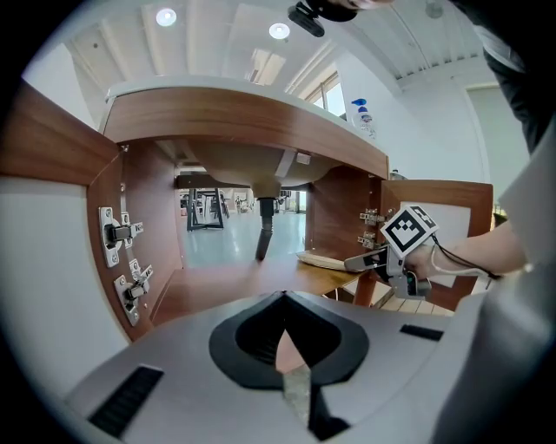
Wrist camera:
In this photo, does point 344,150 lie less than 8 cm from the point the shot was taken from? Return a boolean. false
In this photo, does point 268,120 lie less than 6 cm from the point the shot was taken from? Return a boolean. false
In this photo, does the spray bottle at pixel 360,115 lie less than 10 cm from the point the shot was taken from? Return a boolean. false
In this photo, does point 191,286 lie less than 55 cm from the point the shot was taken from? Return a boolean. true
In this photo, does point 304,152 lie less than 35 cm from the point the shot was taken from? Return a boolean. true
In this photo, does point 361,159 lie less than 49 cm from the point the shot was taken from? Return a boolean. true
